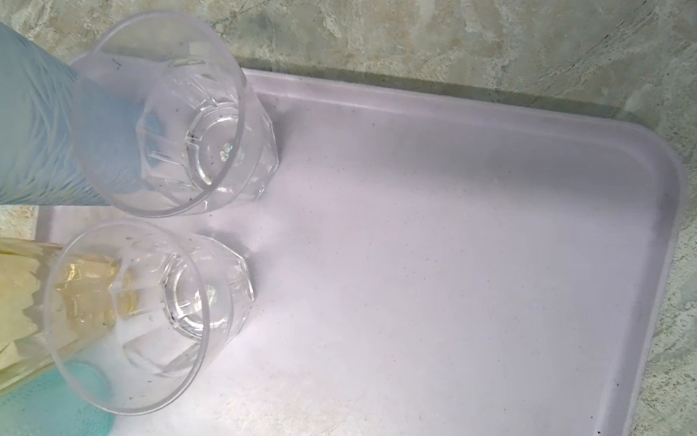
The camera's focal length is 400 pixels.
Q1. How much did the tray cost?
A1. Can't tell from the photo.

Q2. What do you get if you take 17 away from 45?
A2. Taking 17 away from 45 leaves 28.

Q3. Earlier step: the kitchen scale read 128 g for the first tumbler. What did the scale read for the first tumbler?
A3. 128 g

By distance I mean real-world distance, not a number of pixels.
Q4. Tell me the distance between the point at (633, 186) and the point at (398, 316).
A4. 5.5 in

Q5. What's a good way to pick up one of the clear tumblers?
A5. Grip it gently around the sides and lift it straight up, without squeezing hard or bumping its neighbours.

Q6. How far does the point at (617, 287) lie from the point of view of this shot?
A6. 9.3 in

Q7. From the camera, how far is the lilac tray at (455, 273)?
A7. 9.5 in

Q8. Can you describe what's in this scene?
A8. A pale lilac tray with rounded corners rests on a marbled, stone-like surface. Clear, faceted tumblers stand toward its left side, next to bluish, amber and teal see-through items that are partly cut off. The rest of the tray is bare.

